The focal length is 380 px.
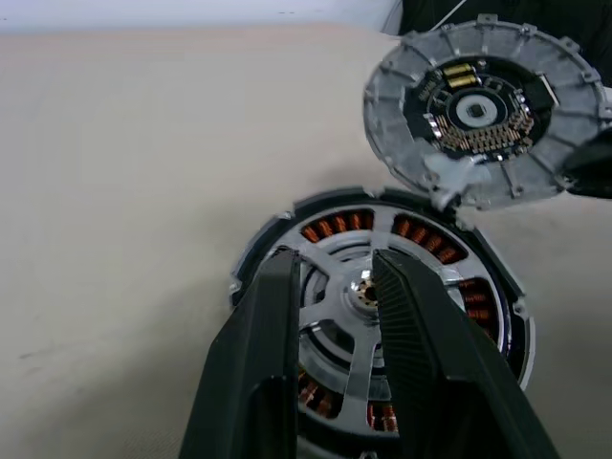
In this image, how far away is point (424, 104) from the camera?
0.495 ft

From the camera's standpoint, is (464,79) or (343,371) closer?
(343,371)

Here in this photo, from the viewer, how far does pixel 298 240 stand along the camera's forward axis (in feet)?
0.429

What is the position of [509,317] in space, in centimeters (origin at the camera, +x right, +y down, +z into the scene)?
(6.4, 2.7, 11.8)

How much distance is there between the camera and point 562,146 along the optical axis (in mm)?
132

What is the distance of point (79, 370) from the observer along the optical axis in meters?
0.128

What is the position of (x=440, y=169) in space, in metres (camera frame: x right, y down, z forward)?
(0.049, -0.022, 0.137)

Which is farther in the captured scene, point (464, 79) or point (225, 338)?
point (464, 79)

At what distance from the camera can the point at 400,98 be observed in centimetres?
15.1

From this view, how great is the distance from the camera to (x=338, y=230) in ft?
0.444

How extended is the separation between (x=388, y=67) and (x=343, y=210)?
64mm

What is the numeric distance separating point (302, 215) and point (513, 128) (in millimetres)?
85

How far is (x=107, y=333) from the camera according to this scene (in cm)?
14.2

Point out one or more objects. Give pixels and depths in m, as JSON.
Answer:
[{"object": "spoked rotor", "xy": [350, 315], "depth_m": 0.112}]

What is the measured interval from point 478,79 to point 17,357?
0.200 meters

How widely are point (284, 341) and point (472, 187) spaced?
0.330 feet

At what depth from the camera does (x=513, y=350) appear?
111 millimetres

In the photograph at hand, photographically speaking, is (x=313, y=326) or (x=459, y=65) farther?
(x=459, y=65)
